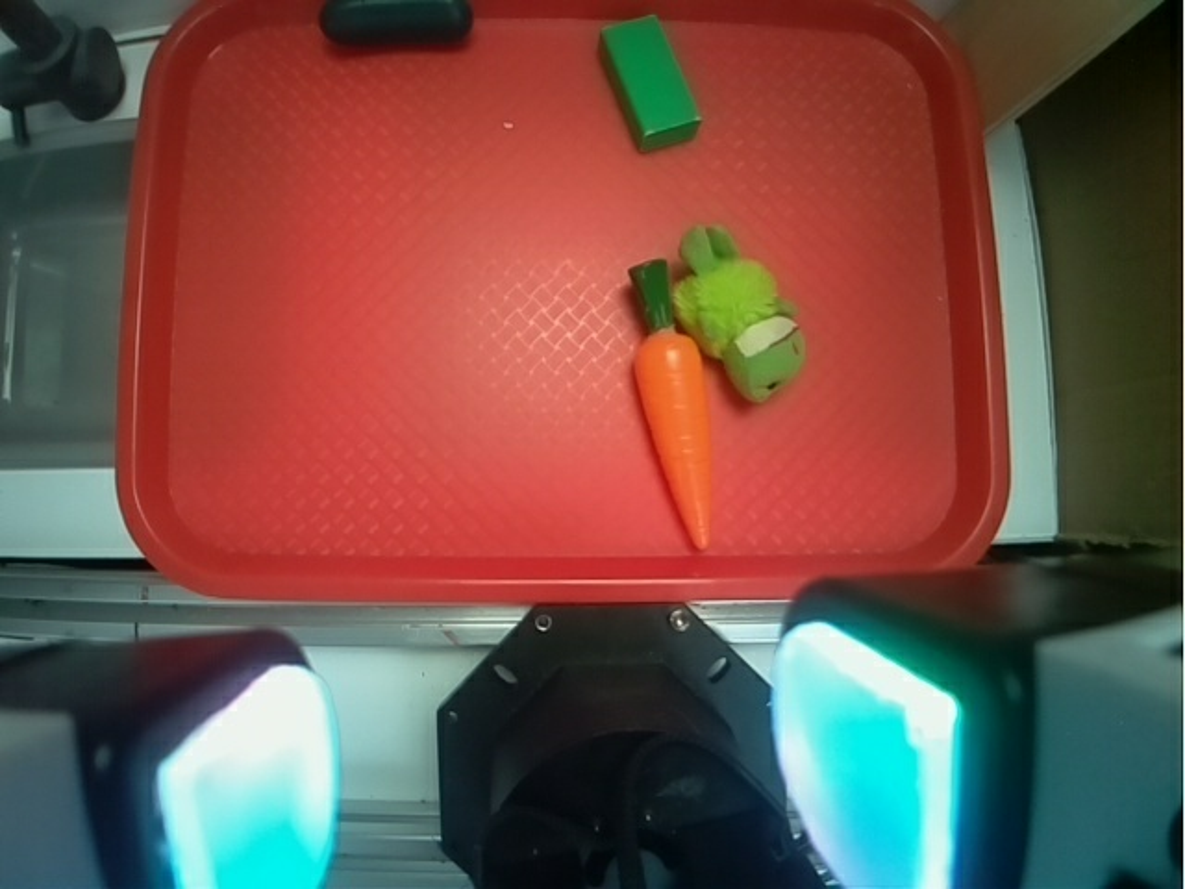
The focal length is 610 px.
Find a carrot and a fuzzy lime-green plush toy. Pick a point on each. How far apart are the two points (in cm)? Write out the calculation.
Carrot: pixel (669, 365), depth ≈ 26.2 cm
Fuzzy lime-green plush toy: pixel (730, 306), depth ≈ 25.5 cm
Difference across the image ≈ 3.4 cm
Depth difference = 26.2 − 25.5 = 0.7 cm
Straight-line distance = √(difference across the image² + depth difference²) = √(3.4² + 0.7²) = 3.5 cm
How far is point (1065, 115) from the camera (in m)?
0.277
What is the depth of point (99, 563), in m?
0.280
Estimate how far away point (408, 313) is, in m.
0.283
